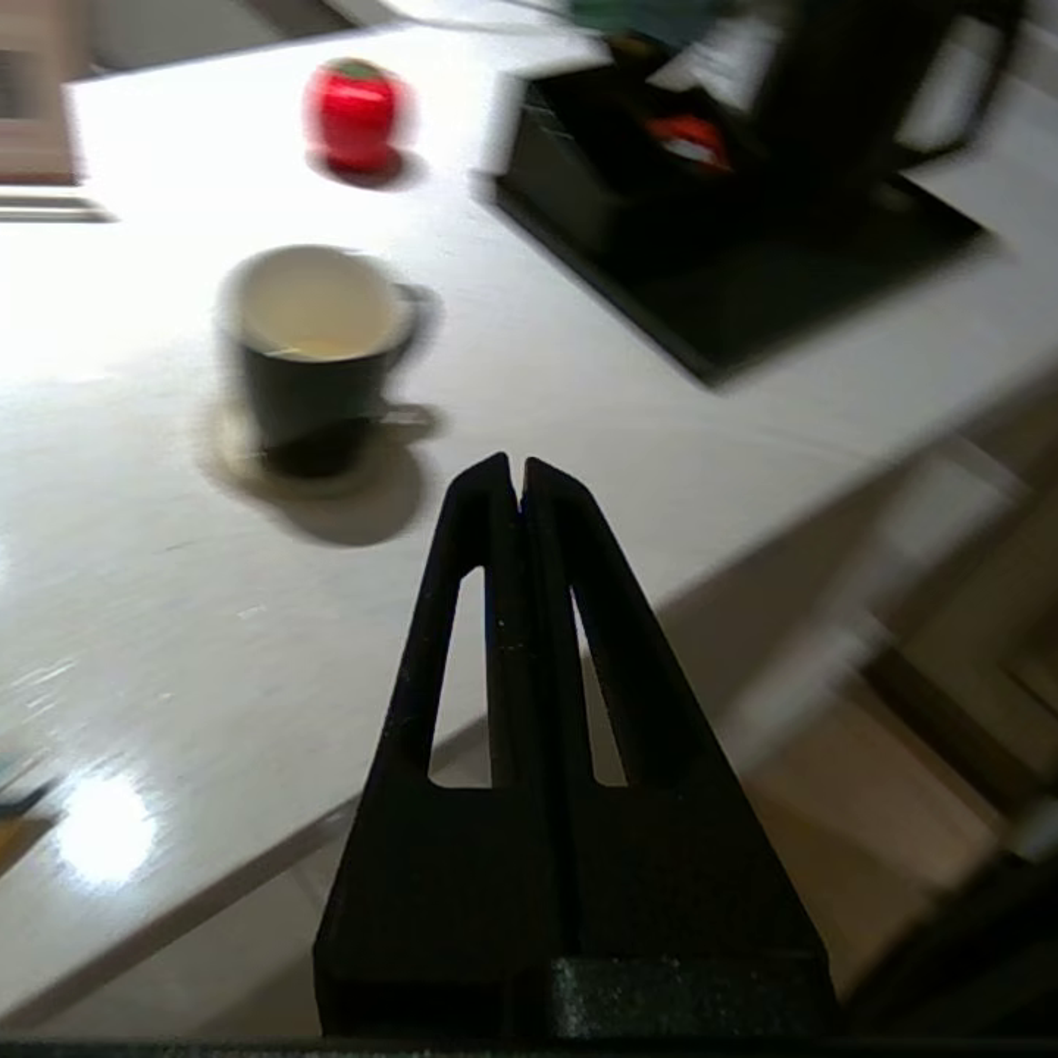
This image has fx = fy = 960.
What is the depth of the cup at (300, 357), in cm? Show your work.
True span: about 11.0 cm
Edges: (259, 445), (350, 252)
Span in pixels = sqrt((350 - 259)^2 + (445 - 252)^2) = 213 px
Distance from the camera = focal length * true span / span in pixels = 960 * 11.0 / 213 = 49.6 cm
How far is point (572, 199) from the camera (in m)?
0.64
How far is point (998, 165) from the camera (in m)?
0.88
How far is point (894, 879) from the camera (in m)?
1.32
